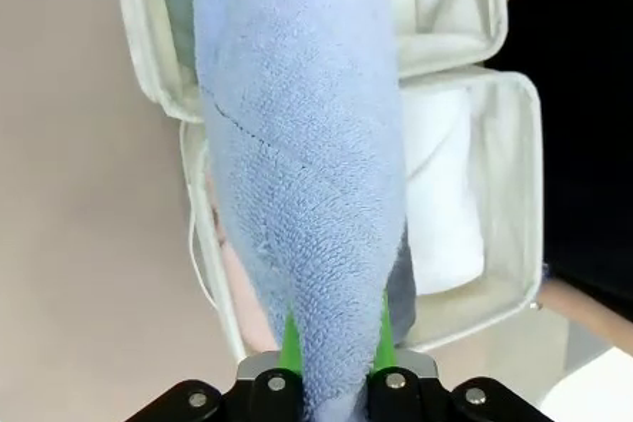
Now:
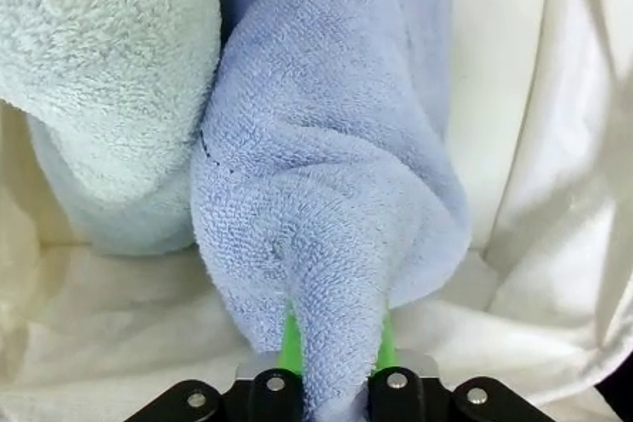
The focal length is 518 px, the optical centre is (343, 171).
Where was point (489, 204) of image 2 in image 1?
[410, 15]
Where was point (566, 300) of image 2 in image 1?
[465, 28]
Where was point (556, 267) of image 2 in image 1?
[454, 18]
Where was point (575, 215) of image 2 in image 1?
out of view
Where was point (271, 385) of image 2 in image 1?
on the gripper
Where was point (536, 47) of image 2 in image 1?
out of view
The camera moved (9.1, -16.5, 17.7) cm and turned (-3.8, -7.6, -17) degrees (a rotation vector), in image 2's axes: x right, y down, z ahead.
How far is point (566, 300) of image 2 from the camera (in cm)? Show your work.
Match in image 1: (465, 28)
Lens distortion: too large to triangulate
Depth ~ 22.0 cm
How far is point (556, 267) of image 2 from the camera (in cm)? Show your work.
Match in image 1: (454, 18)
Lens distortion: too large to triangulate
Depth ~ 22.9 cm
